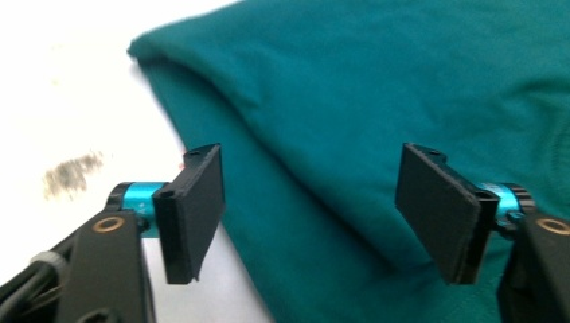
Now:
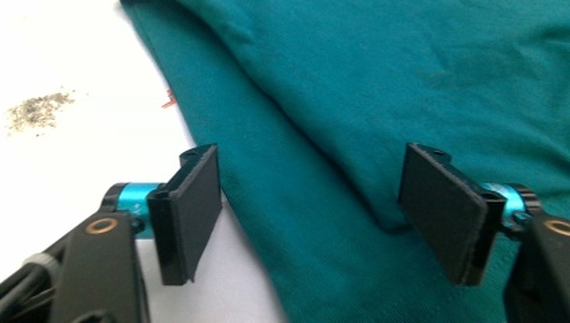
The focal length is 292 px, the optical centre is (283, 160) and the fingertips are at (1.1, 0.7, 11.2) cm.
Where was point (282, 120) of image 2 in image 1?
[288, 179]
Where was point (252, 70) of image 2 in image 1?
[260, 134]
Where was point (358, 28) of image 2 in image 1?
[354, 89]
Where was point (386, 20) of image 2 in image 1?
[380, 79]
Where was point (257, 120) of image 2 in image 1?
[265, 181]
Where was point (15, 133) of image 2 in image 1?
[52, 198]
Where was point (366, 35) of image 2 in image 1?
[361, 95]
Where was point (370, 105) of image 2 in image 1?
[367, 161]
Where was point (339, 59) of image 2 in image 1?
[337, 121]
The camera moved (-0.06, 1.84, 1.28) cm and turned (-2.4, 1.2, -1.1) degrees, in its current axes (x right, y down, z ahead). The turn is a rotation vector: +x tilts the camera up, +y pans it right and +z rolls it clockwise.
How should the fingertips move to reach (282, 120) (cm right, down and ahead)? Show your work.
Match in image 1: (288, 179)
Lens distortion: small
Without the rotation = (288, 179) rotated by (2.4, -1.2, 1.1) degrees = (282, 167)
Shift in y = 167 − 120 = 47 px
Pixels from centre = 167 − 160 = 7 px
Depth = (focal length × move down − pixels from centre × move ahead) / shift = (292 × 1.84 − 7 × 1.28) / 47 = (537.28 − 8.96) / 47 = 528.32 / 47 = 11.2 cm
Right of the camera = (x − centre x) × depth / focal length = (282 − 283) × 11.2 / 292 = 0.0 cm
Down from the camera = (y − centre y) × depth / focal length = (120 − 160) × 11.2 / 292 = -1.5 cm
From the fingertips = (right, down, depth) − fingertips = (0.0, -1.5, 11.2) − (1.1, 0.7, 11.2) = (-1.1, -2.2, 0.0) cm
Would the fingertips close on that exact spot? no
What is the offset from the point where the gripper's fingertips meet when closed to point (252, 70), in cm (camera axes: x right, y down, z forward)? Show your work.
Match in image 1: (260, 134)
Lens distortion: small
Without the rotation = (260, 134) rotated by (2.4, -1.2, 1.1) degrees = (254, 121)
Shift in y = 121 − 70 = 51 px
Pixels from centre = 121 − 160 = -39 px
Depth = (focal length × move down − pixels from centre × move ahead) / shift = (292 × 1.84 − (-39) × 1.28) / 51 = (537.28 − (-49.92)) / 51 = 587.2 / 51 = 11.5 cm
Right of the camera = (x − centre x) × depth / focal length = (252 − 283) × 11.5 / 292 = -1.2 cm
Down from the camera = (y − centre y) × depth / focal length = (70 − 160) × 11.5 / 292 = -3.5 cm
From the fingertips = (right, down, depth) − fingertips = (-1.2, -3.5, 11.5) − (1.1, 0.7, 11.2) = (-2.3, -4.2, 0.3) cm
Would the fingertips close on that exact spot? no
